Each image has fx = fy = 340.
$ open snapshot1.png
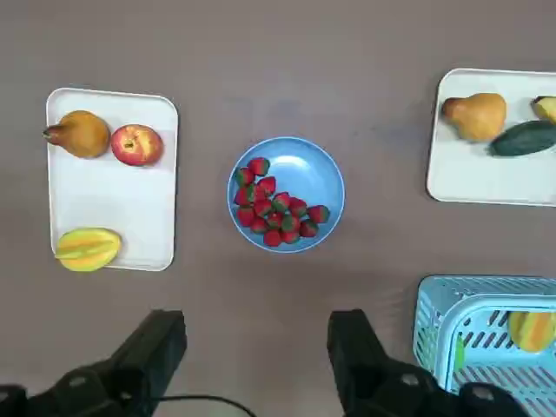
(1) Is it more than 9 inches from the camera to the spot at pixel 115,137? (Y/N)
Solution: Y
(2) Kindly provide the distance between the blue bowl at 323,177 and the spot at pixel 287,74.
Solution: 7 inches
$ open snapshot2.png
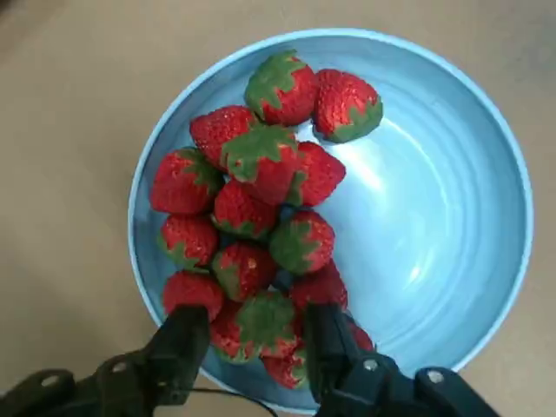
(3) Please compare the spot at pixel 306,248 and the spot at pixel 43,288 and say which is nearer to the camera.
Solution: the spot at pixel 306,248
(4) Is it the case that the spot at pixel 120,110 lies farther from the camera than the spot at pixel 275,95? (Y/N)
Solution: Y
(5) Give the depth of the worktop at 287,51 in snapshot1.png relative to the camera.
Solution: 22 inches
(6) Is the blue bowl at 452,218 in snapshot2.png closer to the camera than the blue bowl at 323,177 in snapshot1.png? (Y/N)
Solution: Y
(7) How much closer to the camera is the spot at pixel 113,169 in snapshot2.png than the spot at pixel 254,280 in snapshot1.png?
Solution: 17 inches
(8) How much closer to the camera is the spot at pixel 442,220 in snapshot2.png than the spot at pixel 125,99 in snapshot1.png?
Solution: 15 inches
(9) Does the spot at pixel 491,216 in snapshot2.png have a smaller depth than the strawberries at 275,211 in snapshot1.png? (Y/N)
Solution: Y
